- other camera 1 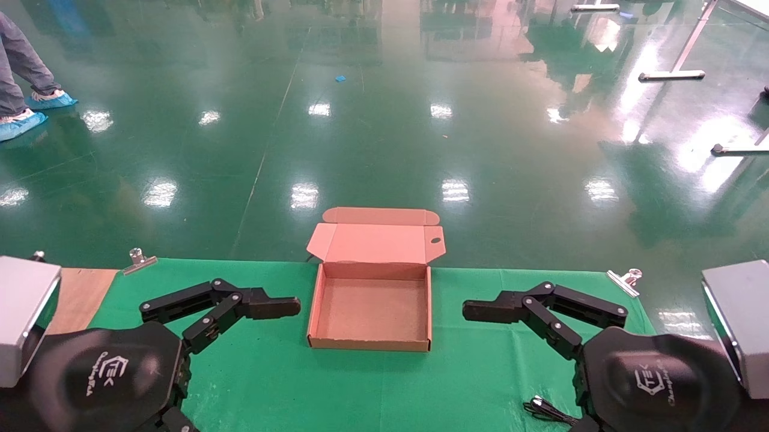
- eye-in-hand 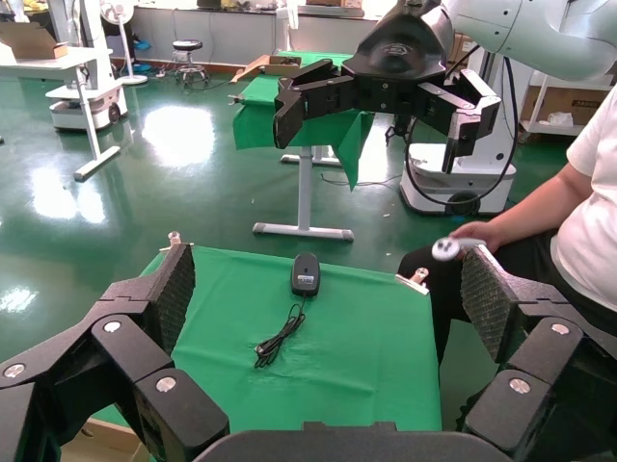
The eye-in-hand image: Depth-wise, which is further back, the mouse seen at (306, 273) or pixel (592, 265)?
mouse seen at (306, 273)
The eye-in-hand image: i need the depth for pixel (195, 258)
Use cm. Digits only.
90
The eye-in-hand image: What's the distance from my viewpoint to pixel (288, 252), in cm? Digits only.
228
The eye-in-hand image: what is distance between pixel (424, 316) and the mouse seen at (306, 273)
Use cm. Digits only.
24
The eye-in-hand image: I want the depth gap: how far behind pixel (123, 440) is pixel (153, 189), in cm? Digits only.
225
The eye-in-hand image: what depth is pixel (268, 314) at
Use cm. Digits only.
78
